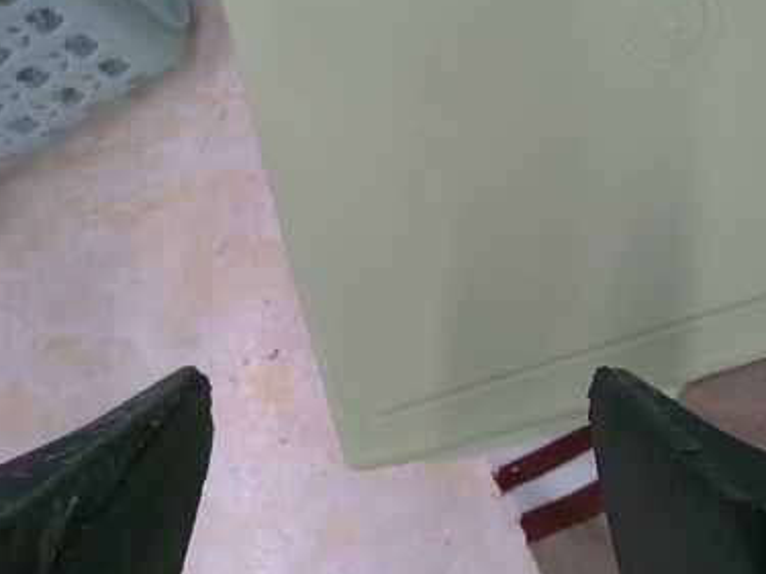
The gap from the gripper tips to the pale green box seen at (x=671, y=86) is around 12.5 centimetres.
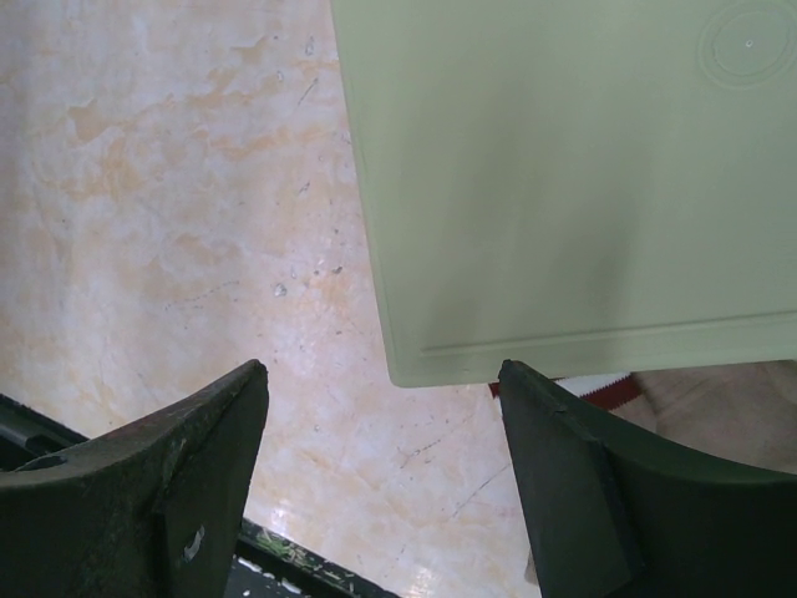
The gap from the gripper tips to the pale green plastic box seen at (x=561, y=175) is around 8.8 centimetres.
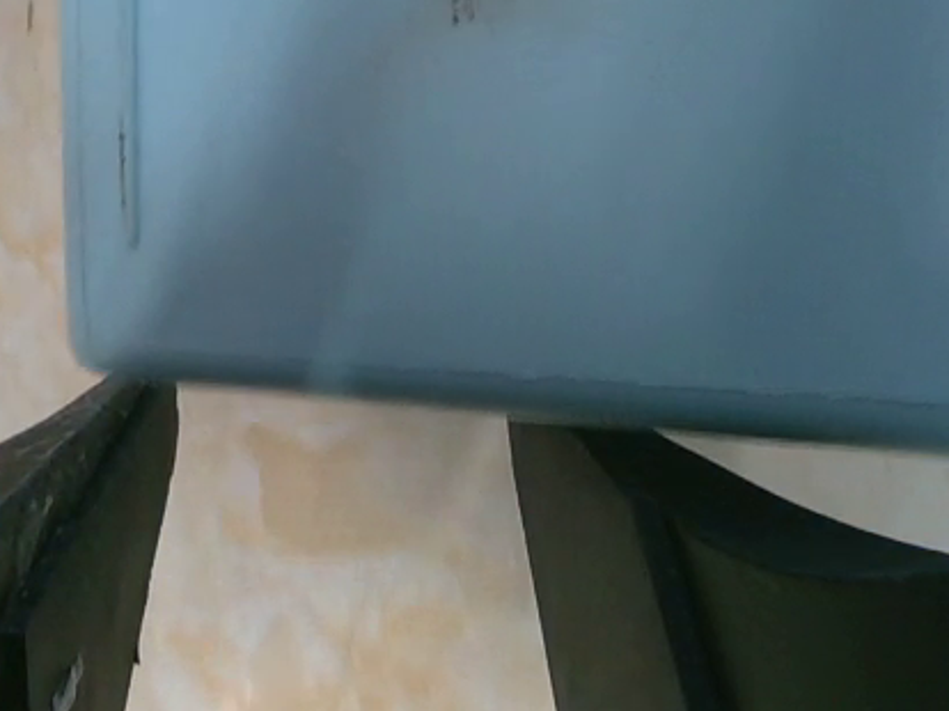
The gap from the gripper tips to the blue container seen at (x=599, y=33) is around 8.0 centimetres.
